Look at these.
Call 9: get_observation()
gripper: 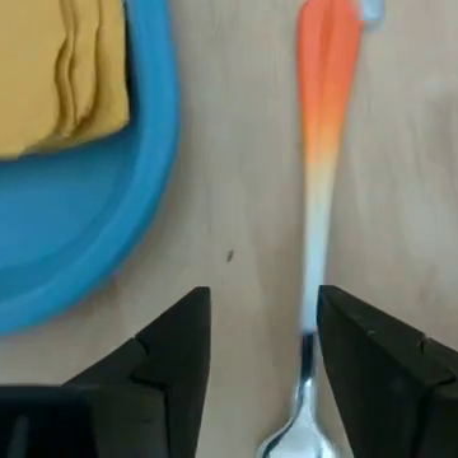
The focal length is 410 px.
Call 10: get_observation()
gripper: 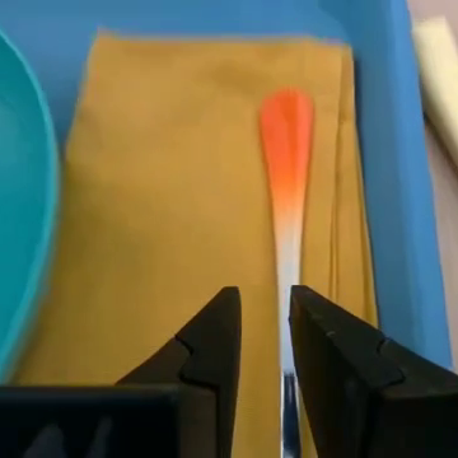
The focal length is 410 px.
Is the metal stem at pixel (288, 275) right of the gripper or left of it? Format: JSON {"estimate": "right"}
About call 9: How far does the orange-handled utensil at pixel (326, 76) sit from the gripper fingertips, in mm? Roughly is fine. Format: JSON {"estimate_mm": 80}
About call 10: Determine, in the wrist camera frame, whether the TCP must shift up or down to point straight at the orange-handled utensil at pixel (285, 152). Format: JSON {"estimate": "up"}
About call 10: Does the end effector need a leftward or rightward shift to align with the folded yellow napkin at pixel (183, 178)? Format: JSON {"estimate": "left"}
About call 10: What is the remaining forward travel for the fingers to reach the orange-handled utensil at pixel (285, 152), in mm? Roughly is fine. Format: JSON {"estimate_mm": 60}
